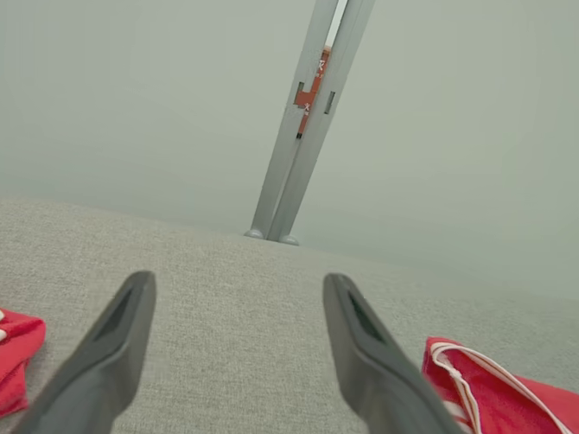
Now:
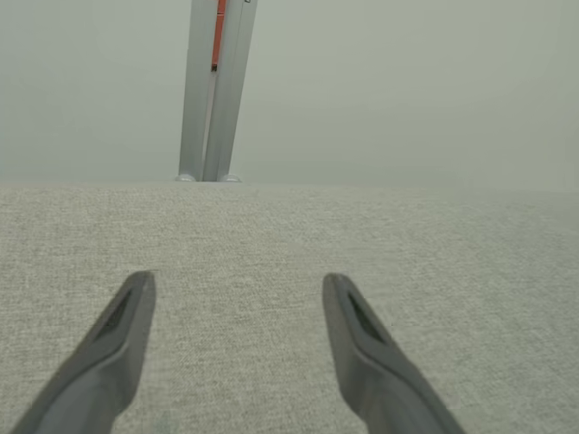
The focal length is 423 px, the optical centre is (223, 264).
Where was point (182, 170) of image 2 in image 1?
[254, 226]
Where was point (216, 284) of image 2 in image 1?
[271, 303]
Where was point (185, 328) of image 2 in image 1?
[252, 320]
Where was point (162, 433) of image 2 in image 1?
[236, 360]
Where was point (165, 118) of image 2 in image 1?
[249, 185]
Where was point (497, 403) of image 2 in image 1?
hidden
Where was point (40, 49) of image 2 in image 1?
[170, 124]
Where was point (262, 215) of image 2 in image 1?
[306, 270]
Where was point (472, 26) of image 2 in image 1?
[510, 150]
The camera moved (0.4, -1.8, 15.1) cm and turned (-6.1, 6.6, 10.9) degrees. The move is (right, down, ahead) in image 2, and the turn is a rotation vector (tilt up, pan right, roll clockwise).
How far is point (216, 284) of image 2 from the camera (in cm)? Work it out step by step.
In image 1: (271, 303)
Lens distortion: small
With the camera's turn undone = (271, 303) rotated by (6.1, -6.6, -10.9) degrees = (224, 253)
Shift in y = 253 − 284 = -31 px
Pixels from centre = 253 − 264 = -11 px
Depth = (focal length × move down − pixels from centre × move ahead) ÷ shift = (423 × (-1.8) − (-11) × 15.1) ÷ (-31) = (-761.4 − (-166.1)) ÷ (-31) = -595.3 ÷ (-31) = 19.2 cm
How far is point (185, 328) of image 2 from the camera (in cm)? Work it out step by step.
In image 1: (252, 320)
Lens distortion: small
With the camera's turn undone = (252, 320) rotated by (6.1, -6.6, -10.9) degrees = (209, 273)
Shift in y = 273 − 328 = -55 px
Pixels from centre = 273 − 264 = 9 px
Depth = (focal length × move down − pixels from centre × move ahead) ÷ shift = (423 × (-1.8) − 9 × 15.1) ÷ (-55) = (-761.4 − 135.9) ÷ (-55) = -897.3 ÷ (-55) = 16.3 cm
